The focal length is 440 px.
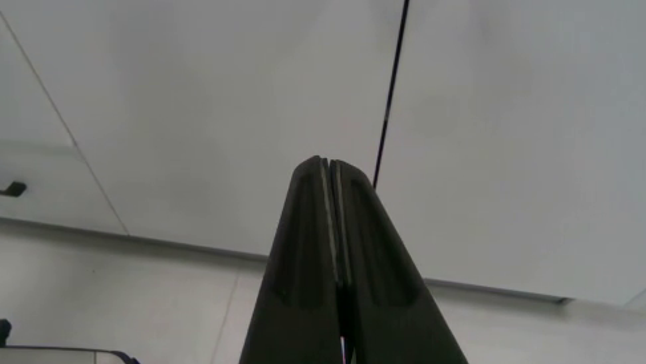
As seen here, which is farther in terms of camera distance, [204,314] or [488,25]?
[204,314]

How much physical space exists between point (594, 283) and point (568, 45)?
46.4cm

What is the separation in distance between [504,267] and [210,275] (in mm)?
512

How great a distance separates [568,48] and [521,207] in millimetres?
241

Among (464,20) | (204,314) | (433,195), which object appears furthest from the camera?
(204,314)

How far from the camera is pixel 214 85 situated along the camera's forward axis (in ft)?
1.531

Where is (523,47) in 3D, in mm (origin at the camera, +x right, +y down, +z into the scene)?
(181, -123, 405)

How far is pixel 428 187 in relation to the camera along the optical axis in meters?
0.568

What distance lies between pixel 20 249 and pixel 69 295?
166 mm

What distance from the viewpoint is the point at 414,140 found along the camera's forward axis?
50.7 cm

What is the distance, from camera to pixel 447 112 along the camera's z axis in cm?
47.2

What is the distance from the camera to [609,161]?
504mm

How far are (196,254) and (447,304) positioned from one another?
1.580 ft

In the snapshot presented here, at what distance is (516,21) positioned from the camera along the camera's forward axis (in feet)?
1.267

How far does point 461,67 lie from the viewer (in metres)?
0.427

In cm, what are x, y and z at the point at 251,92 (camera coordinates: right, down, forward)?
(-7.9, -9.8, 47.1)

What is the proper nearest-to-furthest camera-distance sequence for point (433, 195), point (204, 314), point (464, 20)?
point (464, 20) → point (433, 195) → point (204, 314)

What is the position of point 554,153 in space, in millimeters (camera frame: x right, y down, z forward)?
(259, -32, 501)

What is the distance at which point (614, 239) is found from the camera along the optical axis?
0.615m

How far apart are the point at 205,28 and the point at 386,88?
191 millimetres

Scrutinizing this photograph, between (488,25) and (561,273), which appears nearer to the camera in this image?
(488,25)

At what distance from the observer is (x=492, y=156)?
514 mm

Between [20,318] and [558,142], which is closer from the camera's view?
[558,142]
